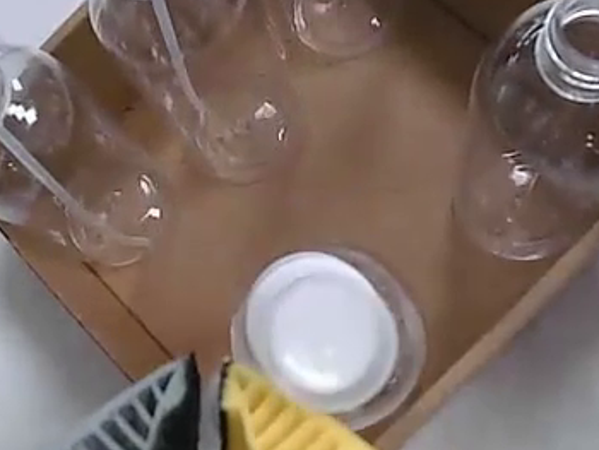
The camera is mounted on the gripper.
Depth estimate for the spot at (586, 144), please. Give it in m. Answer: About 0.161 m.
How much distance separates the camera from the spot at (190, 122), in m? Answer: Close to 0.226 m.
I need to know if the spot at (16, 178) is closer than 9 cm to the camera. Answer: No.
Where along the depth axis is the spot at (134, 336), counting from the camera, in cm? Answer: Depth: 23.8 cm.
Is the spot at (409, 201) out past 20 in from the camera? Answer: No.
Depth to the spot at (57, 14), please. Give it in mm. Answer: The depth is 294 mm.
